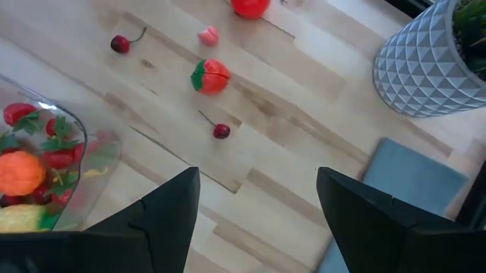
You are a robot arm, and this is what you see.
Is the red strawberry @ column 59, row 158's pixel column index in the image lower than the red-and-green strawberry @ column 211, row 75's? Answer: yes
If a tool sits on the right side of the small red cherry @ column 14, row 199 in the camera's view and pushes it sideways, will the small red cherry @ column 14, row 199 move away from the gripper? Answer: yes
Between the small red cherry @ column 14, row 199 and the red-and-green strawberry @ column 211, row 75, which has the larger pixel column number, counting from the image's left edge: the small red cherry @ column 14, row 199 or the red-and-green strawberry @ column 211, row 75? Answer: the red-and-green strawberry
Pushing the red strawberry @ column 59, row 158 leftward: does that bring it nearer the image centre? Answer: no
